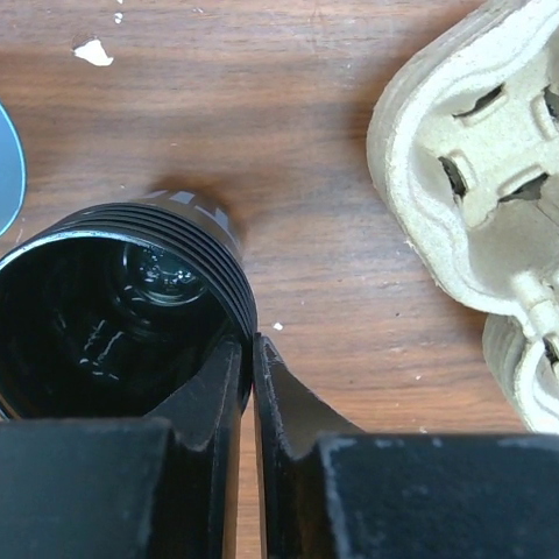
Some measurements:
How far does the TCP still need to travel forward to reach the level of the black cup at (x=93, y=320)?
Still 3.3 centimeters.

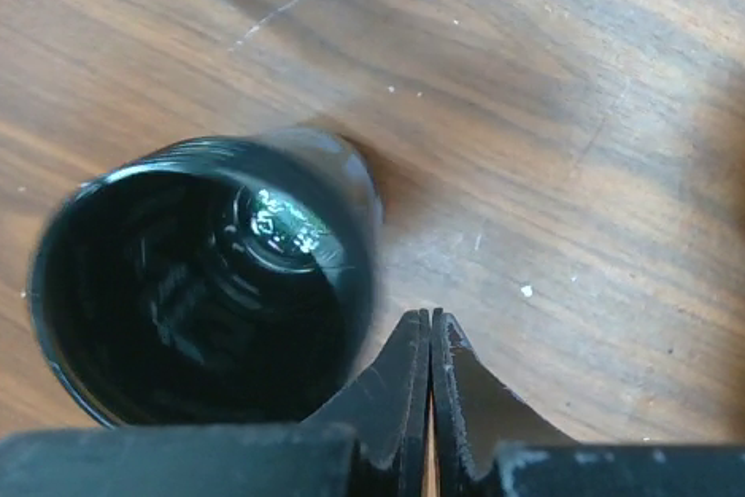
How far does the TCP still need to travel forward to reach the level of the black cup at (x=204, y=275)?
Still 4.0 centimeters.

